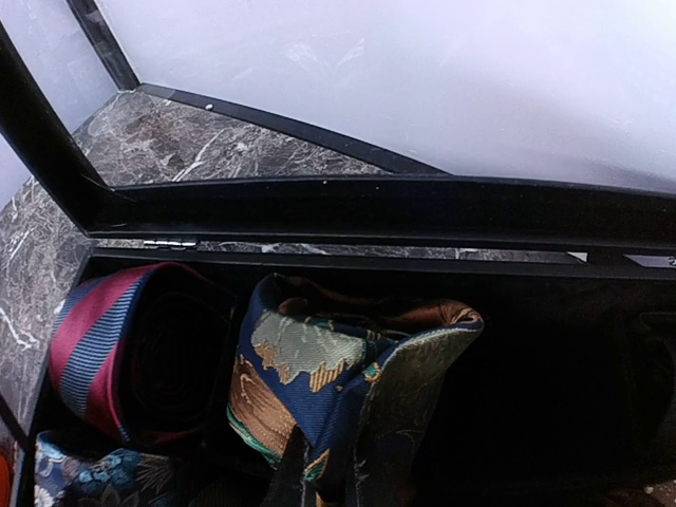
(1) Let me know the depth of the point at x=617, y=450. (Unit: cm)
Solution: 9.4 centimetres
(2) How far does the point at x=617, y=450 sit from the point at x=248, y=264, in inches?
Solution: 6.5 inches
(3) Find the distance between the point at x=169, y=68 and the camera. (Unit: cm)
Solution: 38.8 centimetres
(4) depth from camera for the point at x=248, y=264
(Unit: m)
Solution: 0.137 metres
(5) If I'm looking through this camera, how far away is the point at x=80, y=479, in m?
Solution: 0.084 metres
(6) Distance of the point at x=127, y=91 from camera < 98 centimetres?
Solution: Yes
